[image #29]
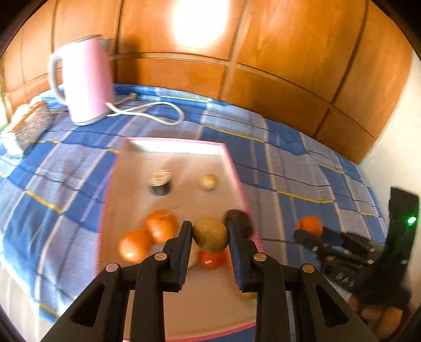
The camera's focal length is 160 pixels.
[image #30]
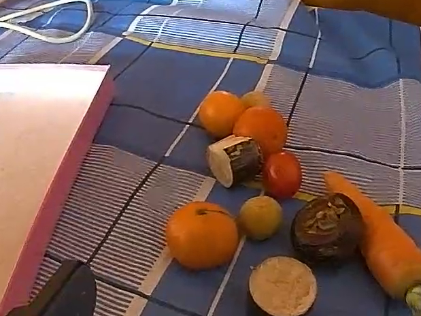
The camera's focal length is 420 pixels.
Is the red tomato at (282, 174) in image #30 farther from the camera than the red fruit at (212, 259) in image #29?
Yes
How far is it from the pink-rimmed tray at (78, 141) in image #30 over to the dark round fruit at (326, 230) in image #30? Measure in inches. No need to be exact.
Roughly 7 in
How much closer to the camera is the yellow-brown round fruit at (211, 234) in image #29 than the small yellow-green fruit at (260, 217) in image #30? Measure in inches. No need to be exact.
5 in
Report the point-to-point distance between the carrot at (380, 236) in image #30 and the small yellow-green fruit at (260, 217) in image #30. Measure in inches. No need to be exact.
Roughly 3 in
